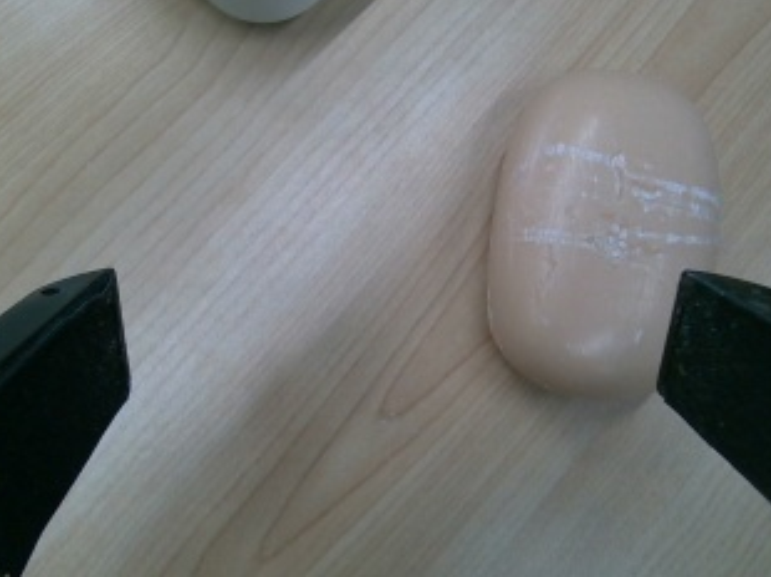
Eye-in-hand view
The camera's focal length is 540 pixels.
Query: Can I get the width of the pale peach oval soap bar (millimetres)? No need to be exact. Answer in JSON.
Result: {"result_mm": 55}
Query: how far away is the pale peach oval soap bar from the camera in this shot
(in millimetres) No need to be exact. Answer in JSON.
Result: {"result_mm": 135}
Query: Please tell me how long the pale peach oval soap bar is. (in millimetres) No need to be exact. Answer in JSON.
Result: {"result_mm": 88}
